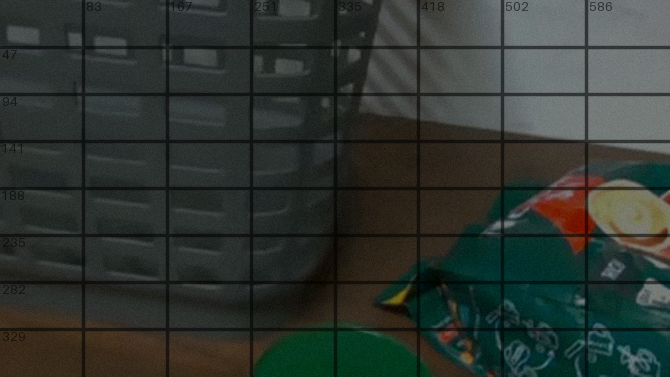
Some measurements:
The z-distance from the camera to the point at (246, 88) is 0.249 metres.
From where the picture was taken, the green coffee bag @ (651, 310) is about 0.281 metres away.
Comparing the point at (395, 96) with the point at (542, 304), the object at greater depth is the point at (395, 96).
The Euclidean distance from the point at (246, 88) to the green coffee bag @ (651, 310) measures 0.199 metres.
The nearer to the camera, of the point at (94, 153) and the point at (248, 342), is the point at (94, 153).
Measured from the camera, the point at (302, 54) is 0.448 metres away.
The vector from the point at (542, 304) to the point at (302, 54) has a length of 0.241 metres.
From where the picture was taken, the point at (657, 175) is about 0.378 metres away.
